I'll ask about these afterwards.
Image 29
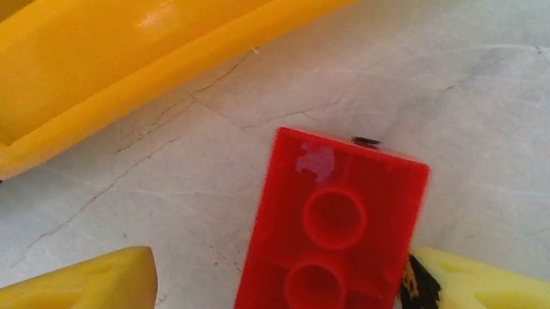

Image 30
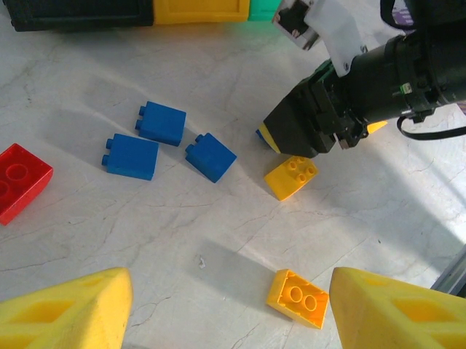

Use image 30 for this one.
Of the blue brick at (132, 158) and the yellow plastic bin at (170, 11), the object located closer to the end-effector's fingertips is the blue brick.
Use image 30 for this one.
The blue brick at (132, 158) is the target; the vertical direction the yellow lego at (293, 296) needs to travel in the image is up.
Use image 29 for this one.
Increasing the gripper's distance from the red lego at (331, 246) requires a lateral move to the left.
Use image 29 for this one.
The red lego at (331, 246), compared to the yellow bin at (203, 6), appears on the right side in the image.
